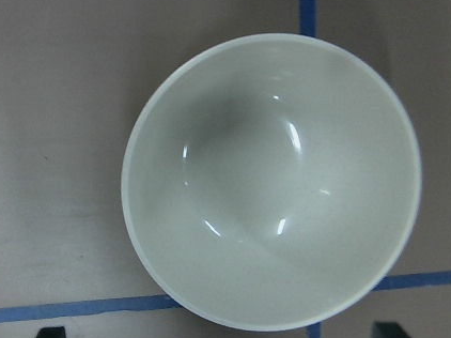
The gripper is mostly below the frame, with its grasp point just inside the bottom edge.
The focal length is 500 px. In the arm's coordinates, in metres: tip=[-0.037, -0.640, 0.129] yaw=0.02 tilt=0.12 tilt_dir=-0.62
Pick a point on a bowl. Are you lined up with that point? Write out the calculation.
Bowl: pixel (273, 165)
Where the gripper would land: (175, 205)
Offset right in the picture ≈ 0.062 m
Offset up in the picture ≈ 0.023 m
Picture right, in the arm's axes = (cos(yaw), sin(yaw)) = (cos(0.02), sin(0.02)) = (1.000, 0.020)
Picture up, in the arm's axes = (-sin(yaw), cos(yaw)) = (-0.020, 1.000)
Move = offset right * picture right + offset up * picture up = 0.062 * (1.000, 0.020) + 0.023 * (-0.020, 1.000) = (0.062, 0.024) m
Goal = tip + move = (-0.037, -0.640) + (0.062, 0.024) = (0.025, -0.616) m
Length of the move = sqrt(0.062^2 + 0.024^2) = 0.066 m
Lined up (within 0.02 m)? 0.066 >= 0.02, so no
